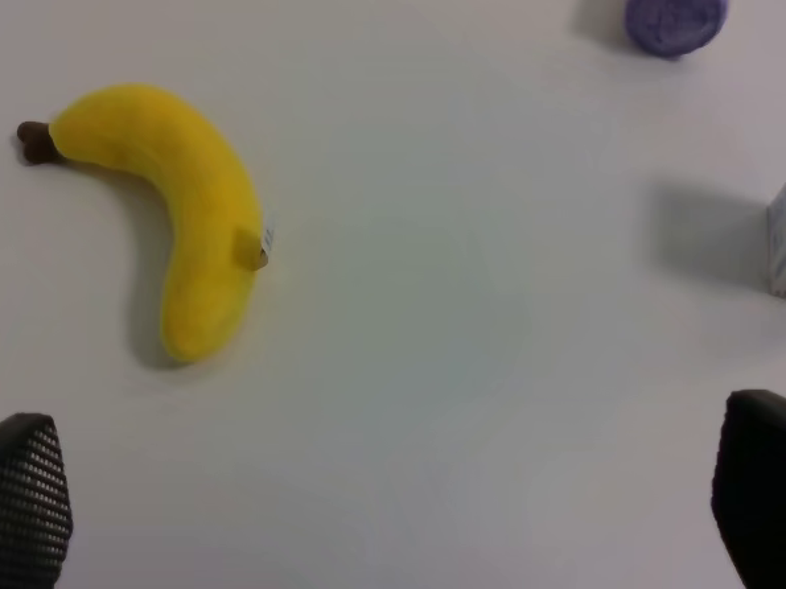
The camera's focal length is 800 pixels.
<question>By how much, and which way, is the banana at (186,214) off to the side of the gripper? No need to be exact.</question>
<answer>Left: 8 centimeters.</answer>
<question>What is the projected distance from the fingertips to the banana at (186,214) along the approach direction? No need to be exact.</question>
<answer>Around 23 centimeters.</answer>
